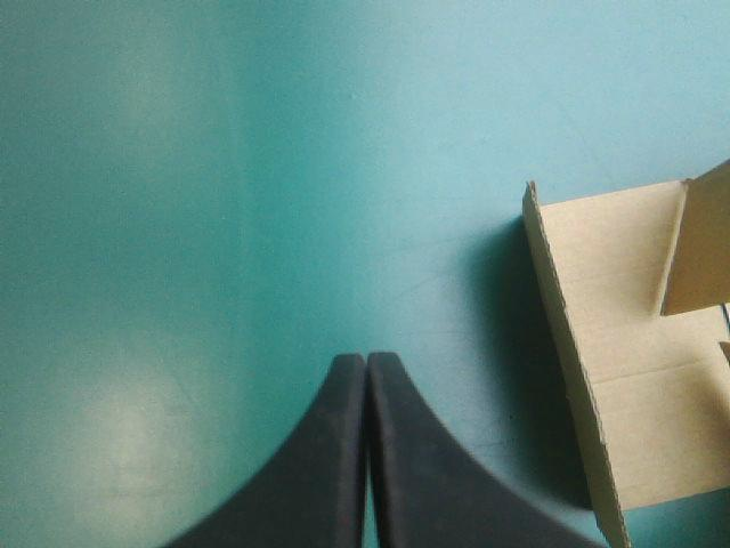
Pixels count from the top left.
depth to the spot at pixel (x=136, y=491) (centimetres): 32
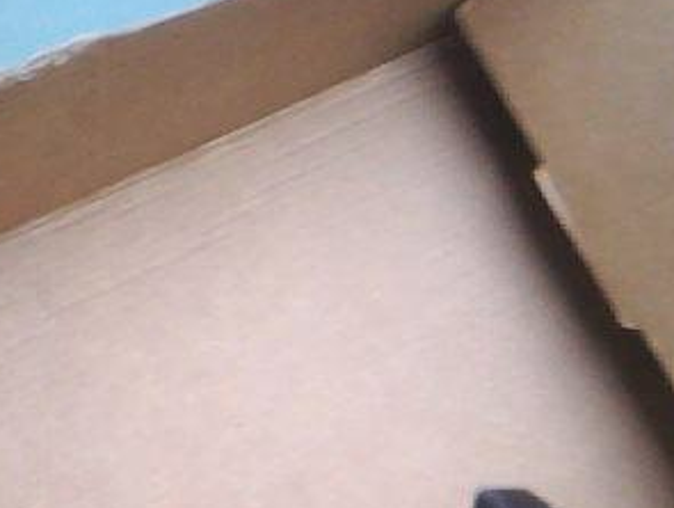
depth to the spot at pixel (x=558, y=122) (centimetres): 36
